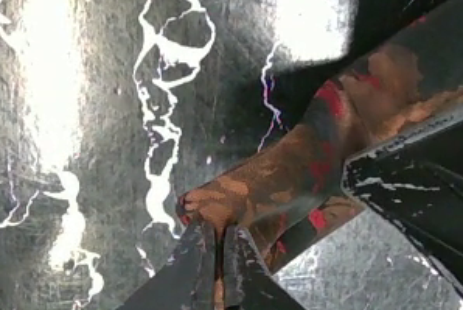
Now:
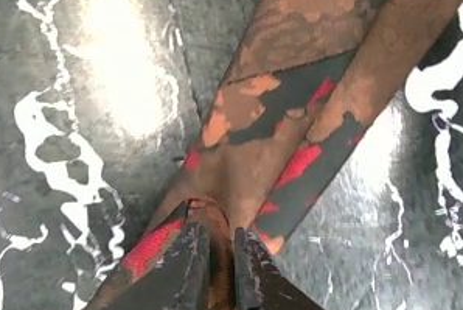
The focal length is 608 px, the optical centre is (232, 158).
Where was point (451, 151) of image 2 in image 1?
out of view
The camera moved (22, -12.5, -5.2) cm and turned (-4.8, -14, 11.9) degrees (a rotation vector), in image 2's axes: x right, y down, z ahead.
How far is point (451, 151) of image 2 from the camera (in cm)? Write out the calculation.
Match in image 1: out of view, so can't triangulate
Depth by eye ≈ 19.8 cm
